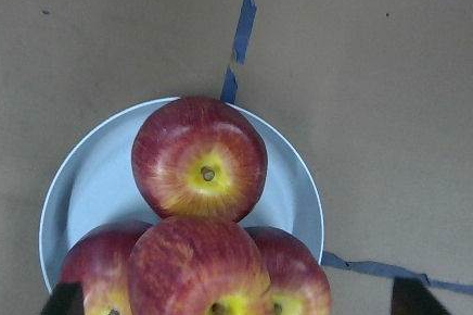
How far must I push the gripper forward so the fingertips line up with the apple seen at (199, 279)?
Still 2.0in.

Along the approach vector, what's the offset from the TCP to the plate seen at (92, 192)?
6.7in.

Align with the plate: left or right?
Left, I think.

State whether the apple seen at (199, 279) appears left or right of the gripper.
I'd say left.

